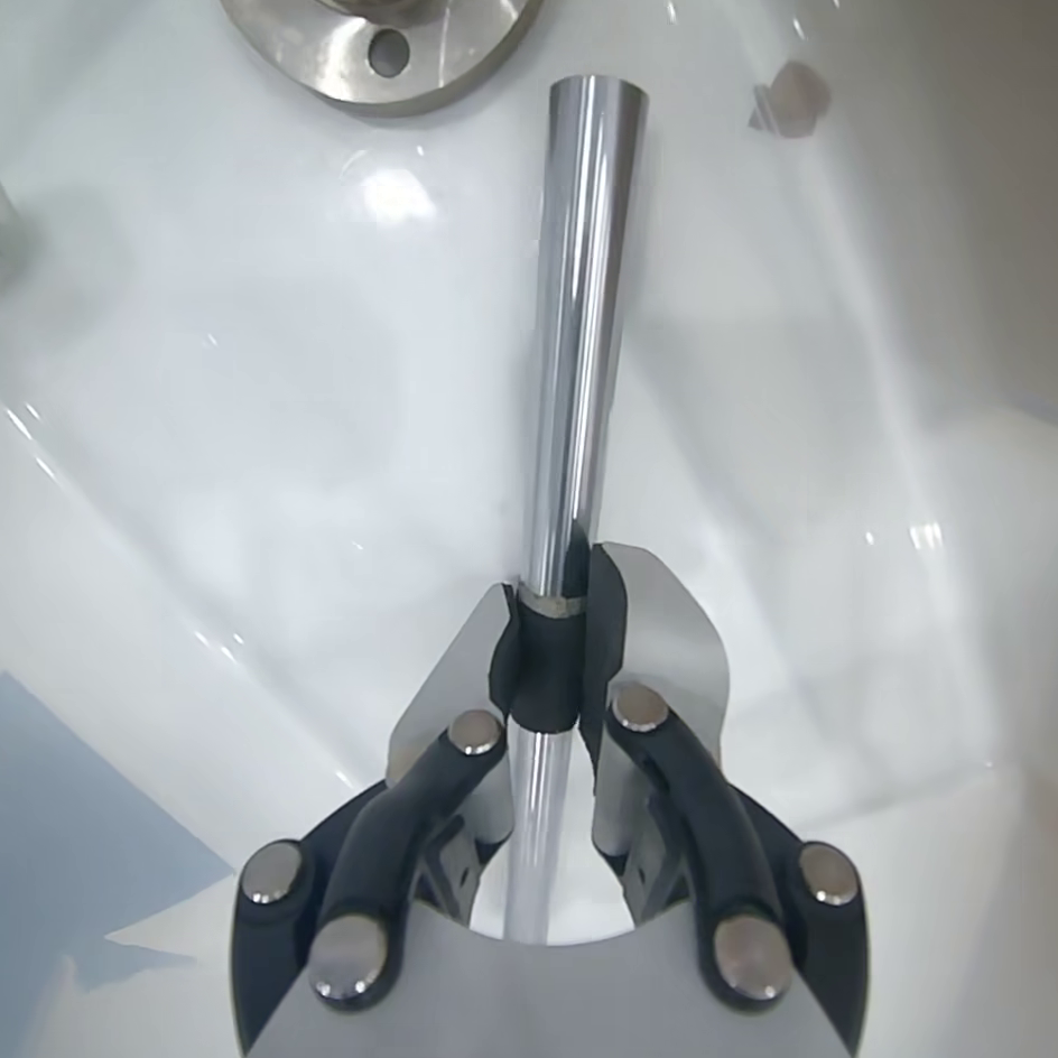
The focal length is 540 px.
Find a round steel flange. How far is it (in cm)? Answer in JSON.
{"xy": [386, 25], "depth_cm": 7.9}
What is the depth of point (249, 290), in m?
0.099
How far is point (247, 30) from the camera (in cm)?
7.9
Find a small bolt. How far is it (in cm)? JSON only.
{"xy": [787, 96], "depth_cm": 8.6}
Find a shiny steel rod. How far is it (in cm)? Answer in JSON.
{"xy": [576, 339], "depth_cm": 9.5}
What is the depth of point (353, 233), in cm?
9.5
